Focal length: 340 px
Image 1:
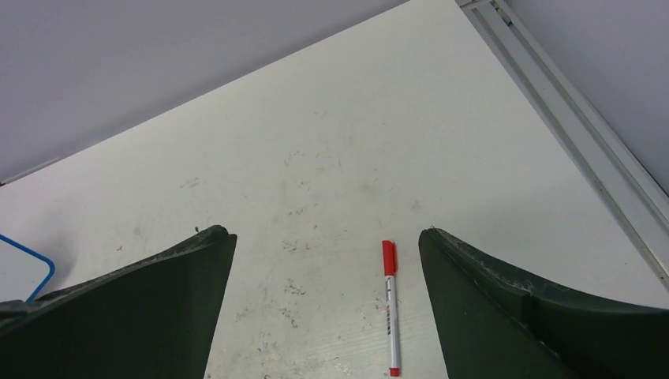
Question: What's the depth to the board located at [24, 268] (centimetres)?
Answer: I'd say 53.4cm.

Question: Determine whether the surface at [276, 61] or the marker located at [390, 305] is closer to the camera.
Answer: The marker located at [390, 305] is in front.

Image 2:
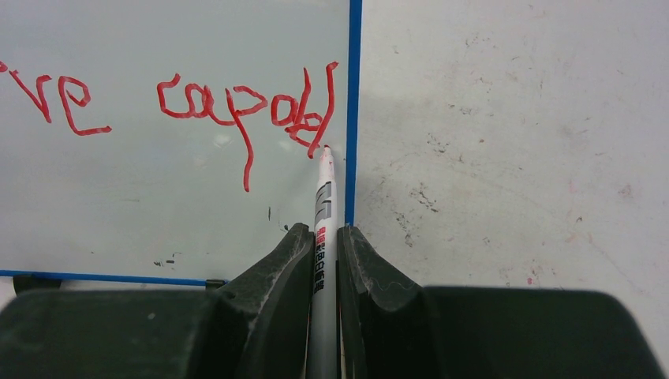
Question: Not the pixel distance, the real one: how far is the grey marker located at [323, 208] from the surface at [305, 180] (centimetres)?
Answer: Estimated: 6.7cm.

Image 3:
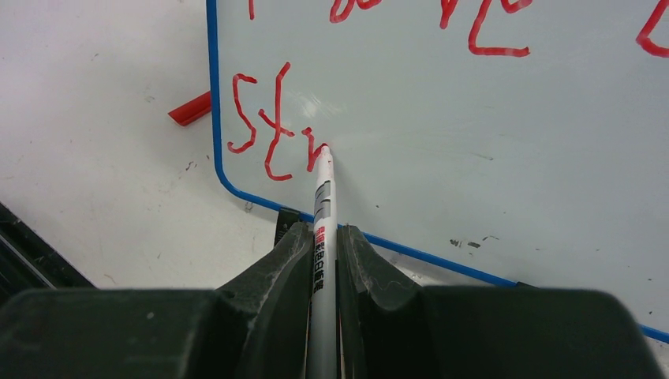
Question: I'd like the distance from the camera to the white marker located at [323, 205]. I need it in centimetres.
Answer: About 15.4cm.

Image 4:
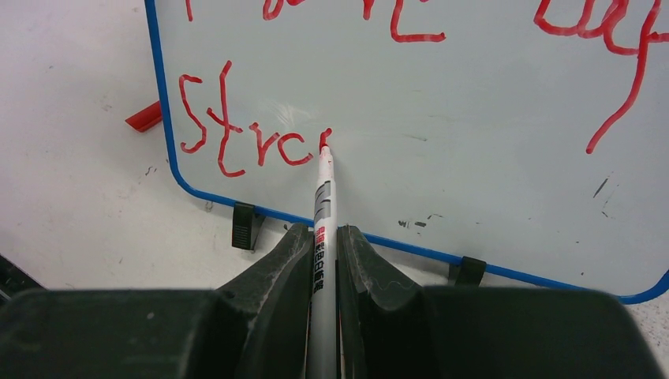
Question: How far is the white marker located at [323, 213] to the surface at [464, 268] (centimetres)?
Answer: My estimate is 9.8cm.

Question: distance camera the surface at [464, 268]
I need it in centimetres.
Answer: It's 19.5cm away.

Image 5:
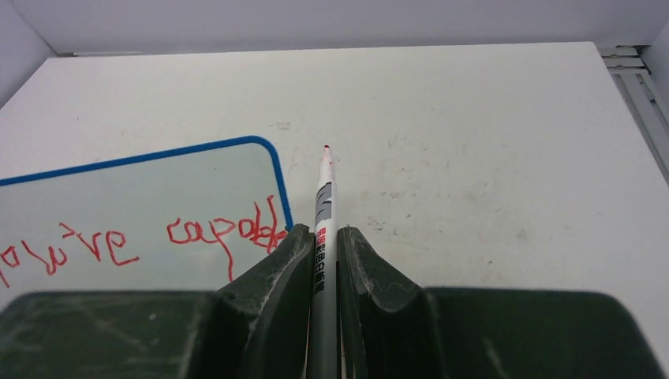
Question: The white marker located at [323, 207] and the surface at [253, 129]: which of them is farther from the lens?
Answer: That's the surface at [253, 129].

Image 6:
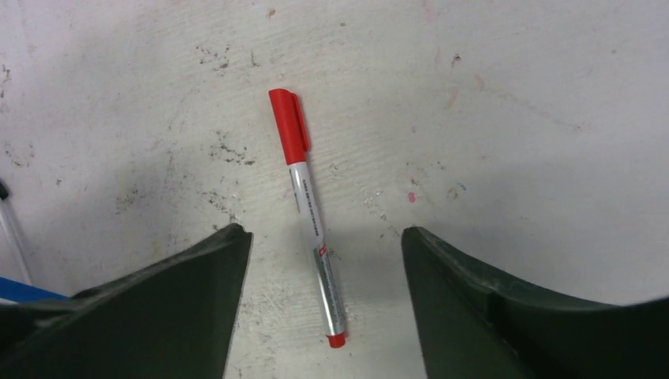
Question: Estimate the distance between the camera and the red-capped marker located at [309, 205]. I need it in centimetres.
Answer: The red-capped marker located at [309, 205] sits about 18.6cm away.

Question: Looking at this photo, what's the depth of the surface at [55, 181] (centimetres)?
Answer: Depth: 22.4cm.

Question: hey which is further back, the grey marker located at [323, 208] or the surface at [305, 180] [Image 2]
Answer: The surface at [305, 180], it's more distant.

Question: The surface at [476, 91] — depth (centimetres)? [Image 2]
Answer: Its depth is about 34.4cm.

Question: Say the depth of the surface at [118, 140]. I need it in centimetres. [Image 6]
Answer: The camera is 21.5cm from the surface at [118, 140].

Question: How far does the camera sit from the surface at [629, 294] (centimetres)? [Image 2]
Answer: Its depth is about 26.6cm.

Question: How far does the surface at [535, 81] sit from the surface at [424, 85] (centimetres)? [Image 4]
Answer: roughly 4.8cm

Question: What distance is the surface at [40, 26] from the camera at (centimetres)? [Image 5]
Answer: Close to 72.6cm.

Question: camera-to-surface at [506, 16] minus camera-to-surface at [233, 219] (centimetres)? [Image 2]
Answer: Depth difference is 15.4cm.

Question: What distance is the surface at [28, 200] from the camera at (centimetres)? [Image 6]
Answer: Its depth is about 22.8cm.

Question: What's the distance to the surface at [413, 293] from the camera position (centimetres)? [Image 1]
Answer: It's about 37.5cm away.

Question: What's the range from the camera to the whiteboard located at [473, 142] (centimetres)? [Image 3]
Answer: Approximately 16.4cm.

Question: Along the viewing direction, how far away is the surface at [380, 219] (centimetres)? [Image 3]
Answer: About 20.3cm from the camera.

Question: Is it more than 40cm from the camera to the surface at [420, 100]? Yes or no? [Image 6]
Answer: no

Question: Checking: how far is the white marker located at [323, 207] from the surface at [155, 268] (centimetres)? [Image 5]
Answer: It's about 22.9cm.

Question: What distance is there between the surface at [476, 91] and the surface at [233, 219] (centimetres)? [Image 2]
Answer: Best guess: 26.8cm.

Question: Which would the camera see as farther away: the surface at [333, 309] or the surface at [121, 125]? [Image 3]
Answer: the surface at [121, 125]

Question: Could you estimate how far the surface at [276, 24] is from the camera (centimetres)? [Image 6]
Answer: Estimated at 19.5cm.

